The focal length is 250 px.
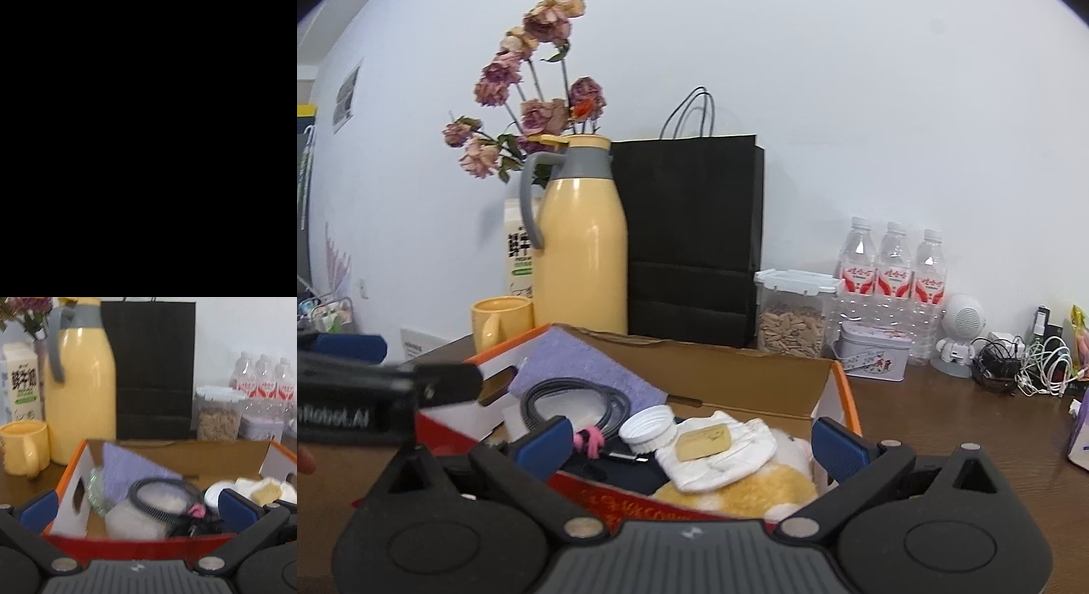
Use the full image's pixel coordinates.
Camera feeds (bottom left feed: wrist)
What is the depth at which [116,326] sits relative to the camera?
518mm

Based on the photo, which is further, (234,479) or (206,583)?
(234,479)

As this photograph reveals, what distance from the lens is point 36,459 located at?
14.63 inches

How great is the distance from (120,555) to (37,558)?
0.146 metres

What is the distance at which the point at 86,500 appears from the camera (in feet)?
1.071

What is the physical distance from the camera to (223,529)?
249 millimetres

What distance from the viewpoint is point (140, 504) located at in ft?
0.859

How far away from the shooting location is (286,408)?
2.098 ft

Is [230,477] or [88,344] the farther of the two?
[230,477]

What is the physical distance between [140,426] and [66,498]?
35.2cm

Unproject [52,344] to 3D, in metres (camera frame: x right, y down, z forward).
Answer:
(-0.148, -0.155, 0.346)

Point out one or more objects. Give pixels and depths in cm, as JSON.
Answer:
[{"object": "white jar", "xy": [130, 521], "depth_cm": 25.6}, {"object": "black paper bag", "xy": [156, 369], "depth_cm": 54.4}, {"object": "yellow thermos", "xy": [81, 393], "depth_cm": 41.6}, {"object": "seed container", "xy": [218, 418], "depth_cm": 56.1}, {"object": "milk carton", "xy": [21, 386], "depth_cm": 48.2}, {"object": "purple cloth", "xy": [130, 470], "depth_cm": 33.4}]

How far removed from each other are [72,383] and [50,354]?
0.220ft

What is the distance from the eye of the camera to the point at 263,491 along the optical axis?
266mm

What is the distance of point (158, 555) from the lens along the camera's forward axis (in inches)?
7.68

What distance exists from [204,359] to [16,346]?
0.478 metres

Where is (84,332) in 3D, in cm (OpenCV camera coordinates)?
(-11.0, -19.6, 39.6)

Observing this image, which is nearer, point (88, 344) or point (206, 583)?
point (206, 583)
